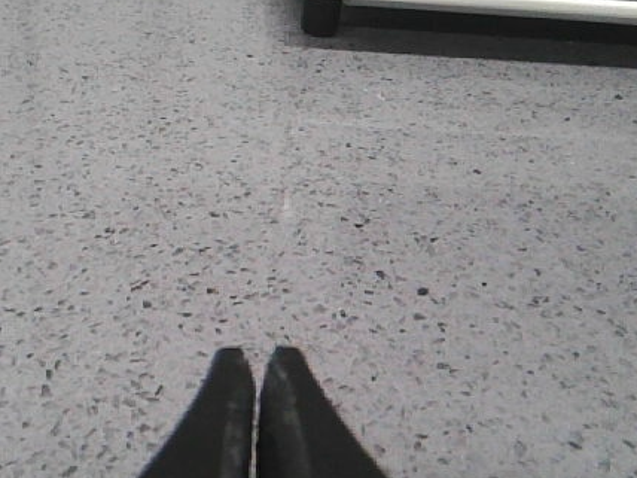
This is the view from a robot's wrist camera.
### For this image, determine the depth of the spot at pixel x=119, y=200. Roughly is fine.
23 centimeters

### How far would I have to move to get from the spot at pixel x=612, y=72 to the spot at pixel x=377, y=322 in a straight line? Roughly is fine.
19 centimeters

### Estimate the distance that separates the spot at pixel x=119, y=200 and the spot at pixel x=48, y=332. Roughly is fine.
6 centimeters

### How much further from the lens than the spot at pixel x=48, y=332 is the spot at pixel x=612, y=72? Roughly is fine.
14 centimeters

### What depth does the camera see the spot at pixel x=377, y=322 at? Roughly is fine.
20 centimeters

